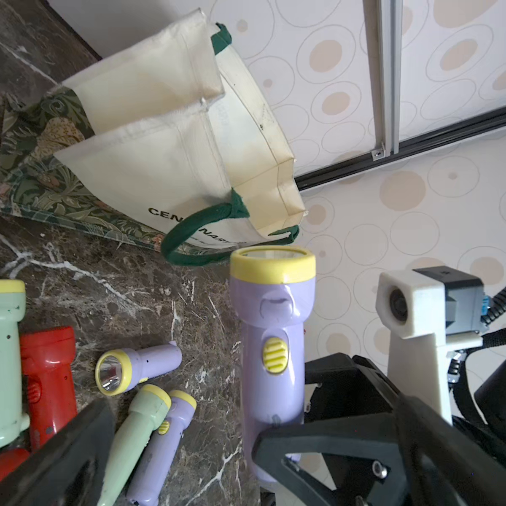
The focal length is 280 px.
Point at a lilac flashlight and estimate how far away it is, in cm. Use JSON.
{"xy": [271, 287], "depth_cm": 13.0}
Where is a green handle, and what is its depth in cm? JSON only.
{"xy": [229, 209], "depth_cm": 24.0}
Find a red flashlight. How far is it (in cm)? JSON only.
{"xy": [47, 346], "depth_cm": 25.0}
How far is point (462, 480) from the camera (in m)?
0.067
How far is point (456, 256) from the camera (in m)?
0.637
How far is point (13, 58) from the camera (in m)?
0.314
